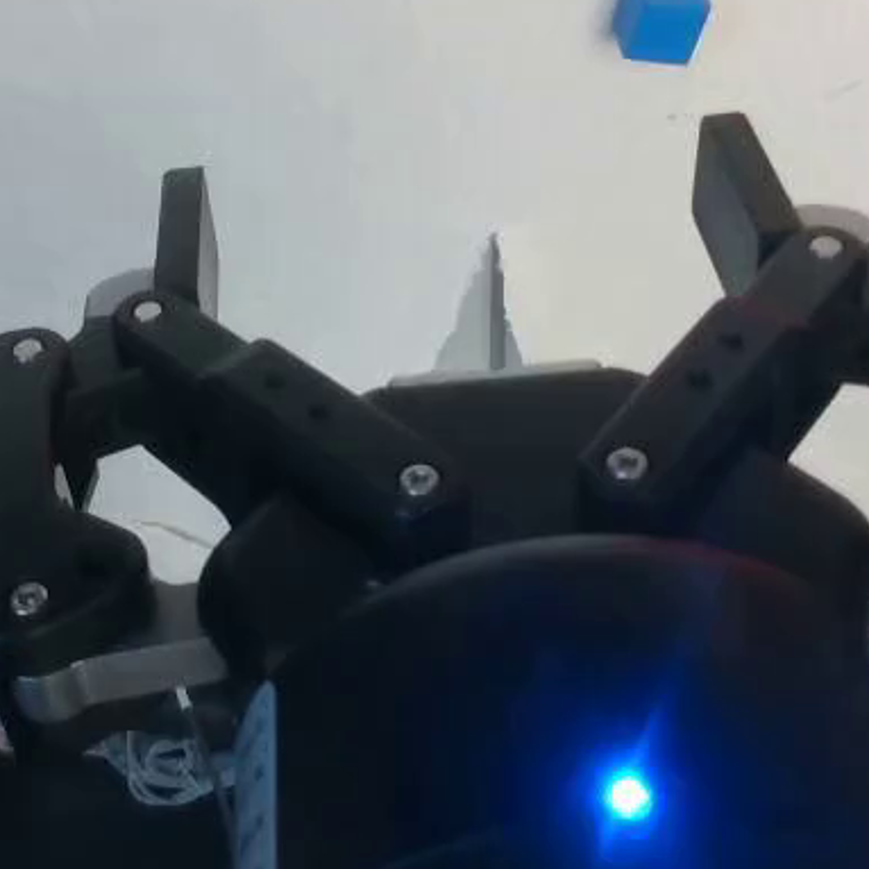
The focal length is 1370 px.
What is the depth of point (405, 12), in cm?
60.3
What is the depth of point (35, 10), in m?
0.61
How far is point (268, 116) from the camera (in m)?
0.65
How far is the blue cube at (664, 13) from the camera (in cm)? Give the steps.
True span ≈ 3.7 cm
Edges: (618, 7), (706, 19)
Span in pixels = √((706 − 618)² + (19 − 7)²) = 89 px
Depth = focal length × true span / span in pixels = 1370 × 3.7 / 89 = 57.0 cm
